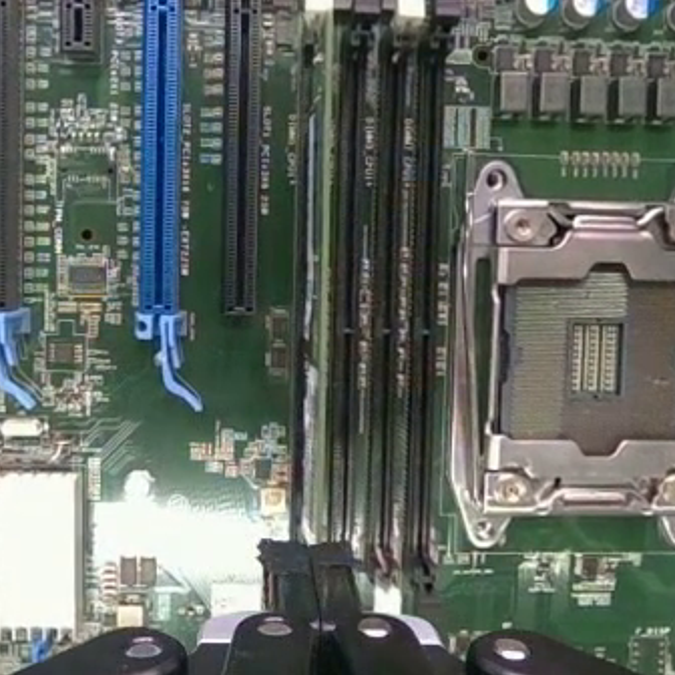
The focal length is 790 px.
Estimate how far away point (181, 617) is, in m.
0.214
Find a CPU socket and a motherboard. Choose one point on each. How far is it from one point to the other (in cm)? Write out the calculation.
CPU socket: at (595, 354), depth ≈ 21.2 cm
Motherboard: at (404, 193), depth ≈ 20.8 cm
Gap in the image plane ≈ 6.7 cm
Depth gap = 21.2 − 20.8 = 0.4 cm
Total distance = √(gap in the image plane² + depth gap²) = √(6.7² + 0.4²) = 6.7 cm
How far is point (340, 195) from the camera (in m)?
0.208
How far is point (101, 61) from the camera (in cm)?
20.4
